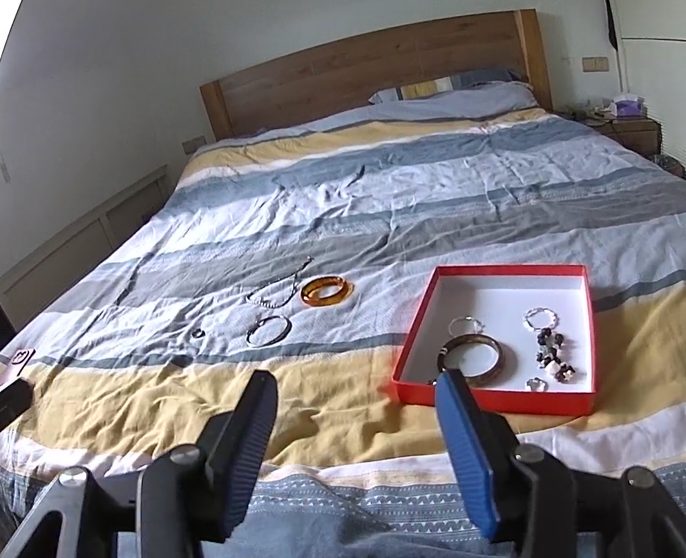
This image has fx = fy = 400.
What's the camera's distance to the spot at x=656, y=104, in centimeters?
In this image, the depth of the spot at x=656, y=104 is roughly 133.5 centimeters.
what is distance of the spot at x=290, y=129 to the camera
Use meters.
Measured from the camera, the spot at x=290, y=129 is 1.745 meters away.
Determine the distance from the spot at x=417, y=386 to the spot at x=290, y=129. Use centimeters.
As the crow flies, the spot at x=417, y=386 to the spot at x=290, y=129 is 161.6 centimeters.
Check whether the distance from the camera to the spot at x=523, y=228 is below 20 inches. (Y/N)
N.
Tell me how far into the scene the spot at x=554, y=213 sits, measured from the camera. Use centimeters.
The z-distance from the camera to the spot at x=554, y=213 is 64.7 centimeters.
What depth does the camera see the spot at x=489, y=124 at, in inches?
The spot at x=489, y=124 has a depth from the camera of 55.4 inches.
